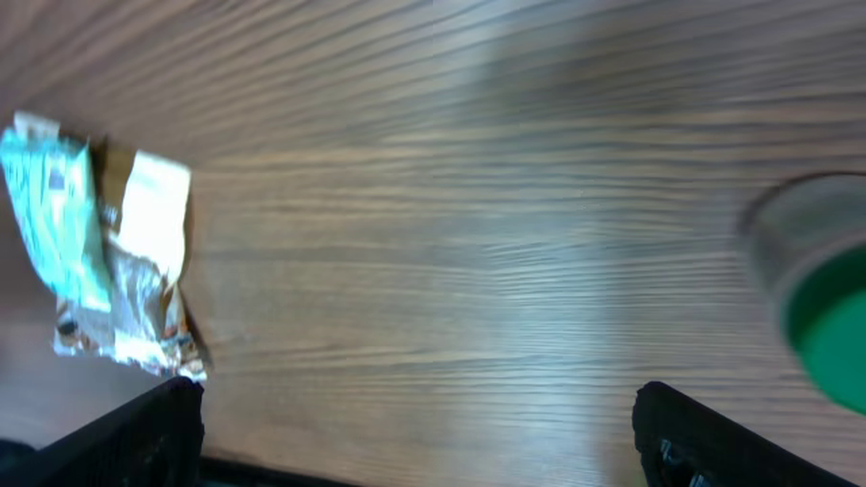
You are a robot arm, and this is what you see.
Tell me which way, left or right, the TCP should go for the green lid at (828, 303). Right
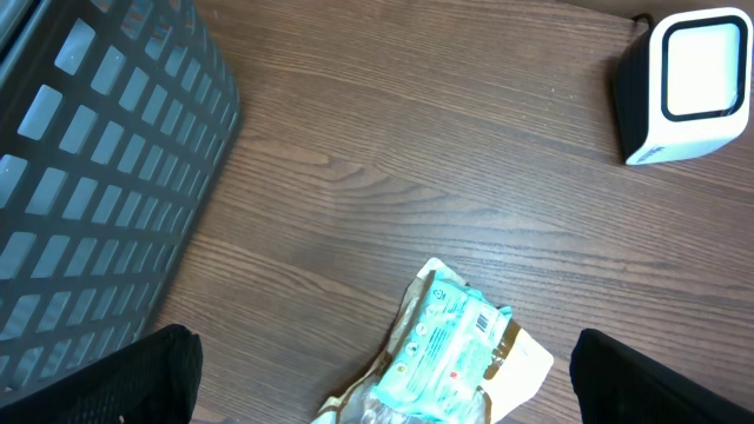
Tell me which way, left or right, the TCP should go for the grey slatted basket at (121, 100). Left
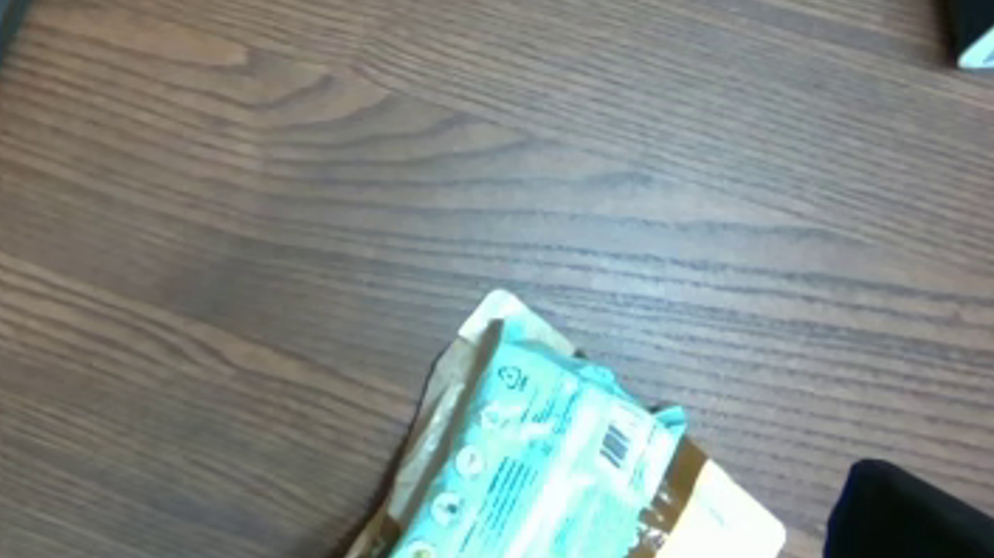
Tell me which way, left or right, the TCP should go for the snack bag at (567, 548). Right
